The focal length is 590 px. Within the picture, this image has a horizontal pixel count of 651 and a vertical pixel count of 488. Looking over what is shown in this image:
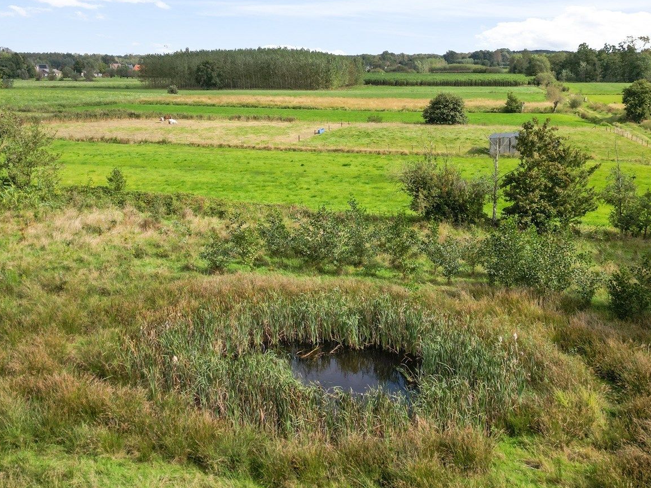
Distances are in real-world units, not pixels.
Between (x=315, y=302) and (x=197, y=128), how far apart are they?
2173 inches

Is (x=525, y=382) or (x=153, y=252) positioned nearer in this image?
(x=525, y=382)

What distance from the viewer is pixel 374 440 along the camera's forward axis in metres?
8.90

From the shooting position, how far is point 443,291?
16567 mm

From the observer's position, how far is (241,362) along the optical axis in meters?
11.1

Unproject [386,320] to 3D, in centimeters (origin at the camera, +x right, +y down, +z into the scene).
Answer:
(132, 172, 1362)

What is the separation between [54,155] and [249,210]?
11.1 m

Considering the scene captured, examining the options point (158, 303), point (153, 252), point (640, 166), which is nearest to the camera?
point (158, 303)

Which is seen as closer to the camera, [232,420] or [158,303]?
[232,420]

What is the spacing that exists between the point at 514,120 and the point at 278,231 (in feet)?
203

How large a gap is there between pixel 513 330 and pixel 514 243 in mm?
5314

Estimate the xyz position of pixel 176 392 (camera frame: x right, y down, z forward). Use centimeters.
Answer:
(-266, 265, 1030)

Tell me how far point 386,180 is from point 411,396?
1035 inches

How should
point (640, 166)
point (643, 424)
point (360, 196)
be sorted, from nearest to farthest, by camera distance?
point (643, 424) → point (360, 196) → point (640, 166)

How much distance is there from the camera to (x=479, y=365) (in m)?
11.3

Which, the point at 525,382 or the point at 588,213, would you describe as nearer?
the point at 525,382

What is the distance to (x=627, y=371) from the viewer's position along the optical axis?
11.7 metres

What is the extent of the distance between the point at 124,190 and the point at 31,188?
4706mm

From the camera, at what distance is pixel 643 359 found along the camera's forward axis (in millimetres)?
11837

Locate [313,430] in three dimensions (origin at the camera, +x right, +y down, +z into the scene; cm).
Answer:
(-21, 294, 942)

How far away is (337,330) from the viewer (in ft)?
44.7

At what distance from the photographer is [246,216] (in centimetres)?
2553

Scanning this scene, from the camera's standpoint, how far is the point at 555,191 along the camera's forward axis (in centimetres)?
2424
